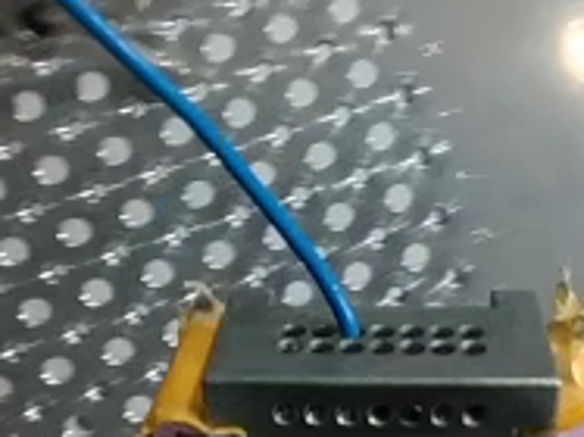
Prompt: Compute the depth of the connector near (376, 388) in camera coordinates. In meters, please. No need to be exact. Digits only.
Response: 0.11

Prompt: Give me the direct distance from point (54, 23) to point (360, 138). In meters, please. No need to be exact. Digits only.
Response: 0.10

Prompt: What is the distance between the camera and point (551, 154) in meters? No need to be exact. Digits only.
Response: 0.29

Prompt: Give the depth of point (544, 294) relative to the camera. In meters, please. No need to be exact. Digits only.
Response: 0.30

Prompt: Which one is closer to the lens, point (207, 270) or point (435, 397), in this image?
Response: point (435, 397)

